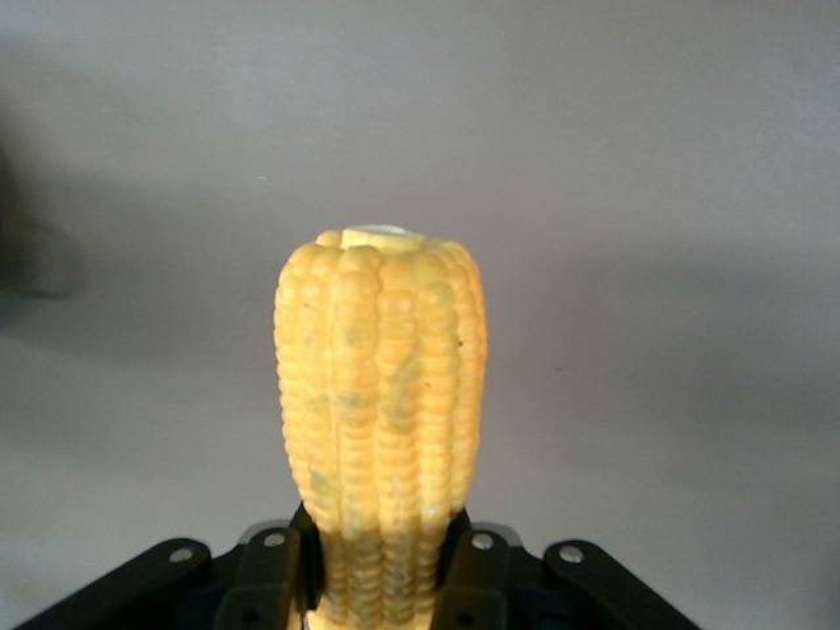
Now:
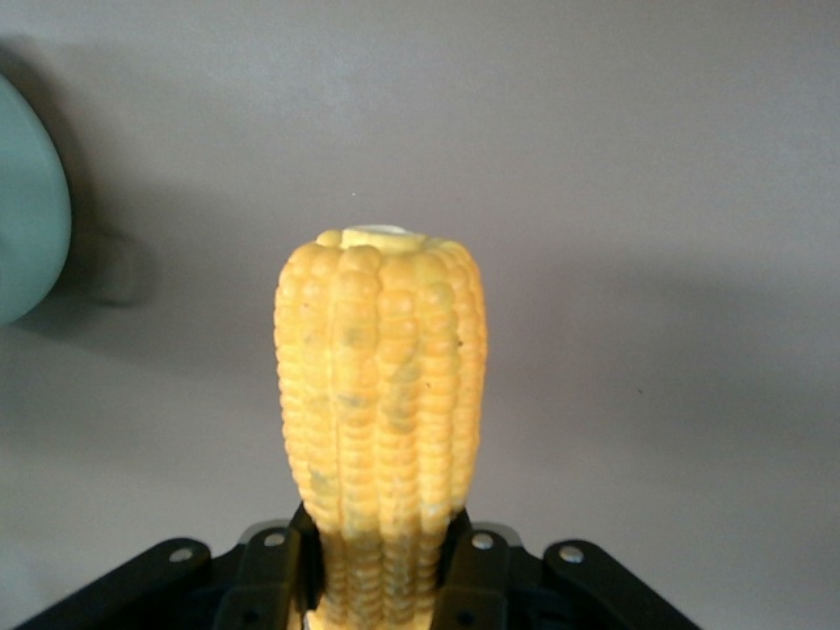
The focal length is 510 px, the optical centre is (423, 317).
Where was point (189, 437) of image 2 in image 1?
[127, 427]
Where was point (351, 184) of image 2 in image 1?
[260, 170]
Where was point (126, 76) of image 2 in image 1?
[37, 67]
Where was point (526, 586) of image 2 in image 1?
on the gripper
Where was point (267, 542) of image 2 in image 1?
on the gripper
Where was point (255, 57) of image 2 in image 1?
[159, 44]
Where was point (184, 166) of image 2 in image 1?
[101, 156]
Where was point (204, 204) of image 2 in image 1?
[122, 194]
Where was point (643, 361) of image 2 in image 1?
[559, 343]
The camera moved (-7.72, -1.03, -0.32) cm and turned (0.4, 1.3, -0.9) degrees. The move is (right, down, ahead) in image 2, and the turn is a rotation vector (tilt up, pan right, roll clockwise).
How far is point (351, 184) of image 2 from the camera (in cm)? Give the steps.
In image 1: (260, 170)
Lens distortion: small
With the camera's turn undone = (260, 170) rotated by (-0.4, -1.3, 0.9) degrees = (250, 170)
Disparity in x = 250 − 351 = -101 px
Pixels from centre = 250 − 423 = -173 px
Depth = (focal length × move right − pixels from centre × move ahead) / disparity = (510 × (-7.72) − (-173) × (-0.32)) / (-101) = (-3937.2 − 55.36) / (-101) = -3992.56 / (-101) = 39.5 cm
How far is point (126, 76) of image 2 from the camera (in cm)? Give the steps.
In image 1: (37, 67)
Lens distortion: small
With the camera's turn undone = (37, 67) rotated by (-0.4, -1.3, 0.9) degrees = (24, 61)
Disparity in x = 24 − 126 = -102 px
Pixels from centre = 24 − 423 = -399 px
Depth = (focal length × move right − pixels from centre × move ahead) / disparity = (510 × (-7.72) − (-399) × (-0.32)) / (-102) = (-3937.2 − 127.68) / (-102) = -4064.88 / (-102) = 39.9 cm
